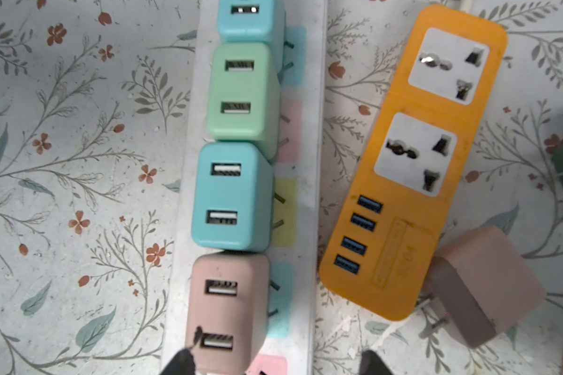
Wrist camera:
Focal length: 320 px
Question: Would moving the white power strip at pixel x=308, y=185 leftward in the camera view bring it horizontally closer to the orange power strip at pixel x=412, y=155?
Answer: no

Question: Shove the orange power strip at pixel x=412, y=155 toward the white power strip at pixel x=308, y=185: does it go left or right in this picture?
Answer: left

